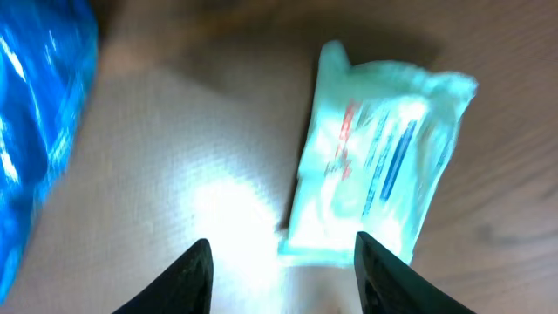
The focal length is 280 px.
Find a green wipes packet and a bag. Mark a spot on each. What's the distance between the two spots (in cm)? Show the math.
Green wipes packet: at (388, 109), depth ≈ 14.7 cm
Bag: at (47, 26), depth ≈ 11.1 cm
Difference across the image ≈ 15.1 cm
Depth difference = 14.7 - 11.1 = 3.6 cm
Distance = sqrt(difference across the image^2 + depth difference^2) = sqrt(15.1^2 + 3.6^2) = 15.5 cm
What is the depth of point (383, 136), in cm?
15.4
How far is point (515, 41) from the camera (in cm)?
16.3
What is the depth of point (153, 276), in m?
0.183
